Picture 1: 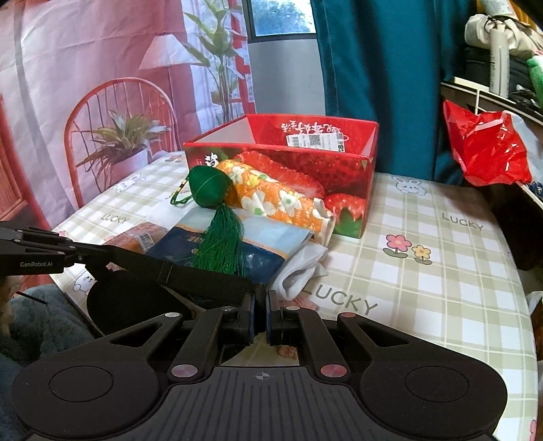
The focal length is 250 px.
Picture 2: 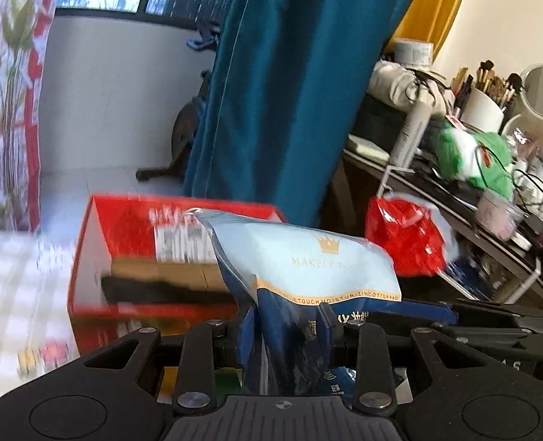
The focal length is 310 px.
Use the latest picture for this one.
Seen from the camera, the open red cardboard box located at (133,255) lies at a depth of 18.3 in.
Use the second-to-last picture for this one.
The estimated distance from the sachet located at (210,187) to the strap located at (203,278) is 6.2 in.
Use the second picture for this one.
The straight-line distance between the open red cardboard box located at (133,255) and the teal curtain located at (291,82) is 15.2 in.
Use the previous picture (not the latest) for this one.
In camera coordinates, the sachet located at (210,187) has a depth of 11.9 in.
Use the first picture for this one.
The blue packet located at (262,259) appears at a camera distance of 9.4 in.
